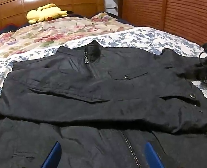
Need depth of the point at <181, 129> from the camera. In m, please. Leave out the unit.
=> 0.206
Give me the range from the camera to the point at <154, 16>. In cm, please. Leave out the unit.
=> 106.0
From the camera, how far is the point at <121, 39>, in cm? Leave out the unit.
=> 67.5
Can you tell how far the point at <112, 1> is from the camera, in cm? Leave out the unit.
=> 180.1
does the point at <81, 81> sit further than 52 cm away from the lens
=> No.
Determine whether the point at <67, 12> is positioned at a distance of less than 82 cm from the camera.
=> No.
